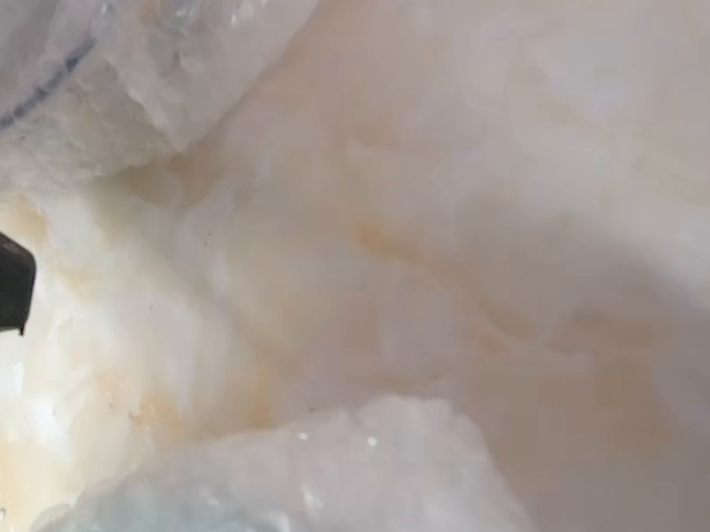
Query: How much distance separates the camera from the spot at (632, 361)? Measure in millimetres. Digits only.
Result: 134
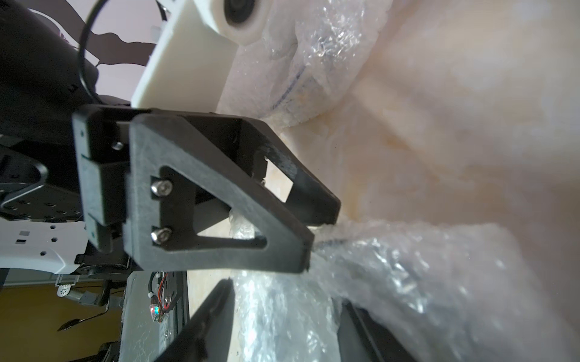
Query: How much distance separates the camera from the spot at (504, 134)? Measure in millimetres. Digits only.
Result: 100
